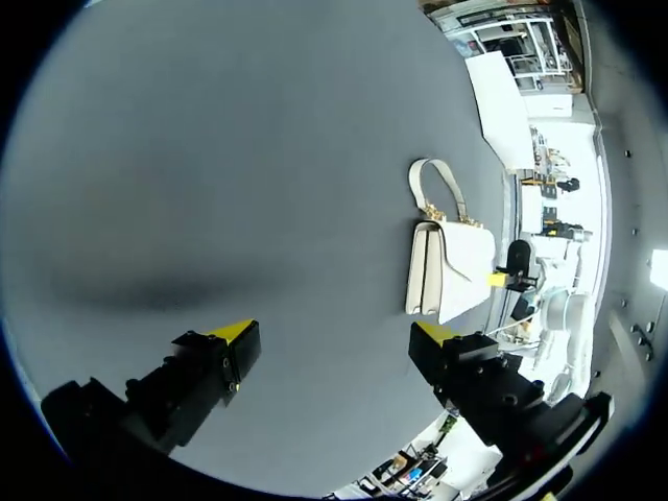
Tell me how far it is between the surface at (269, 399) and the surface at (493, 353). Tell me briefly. roughly 22.6 centimeters
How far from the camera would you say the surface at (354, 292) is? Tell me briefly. Around 24.3 centimeters.
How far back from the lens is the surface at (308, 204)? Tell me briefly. It's roughly 19.7 centimeters from the lens.
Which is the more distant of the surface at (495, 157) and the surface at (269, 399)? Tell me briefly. That would be the surface at (495, 157).
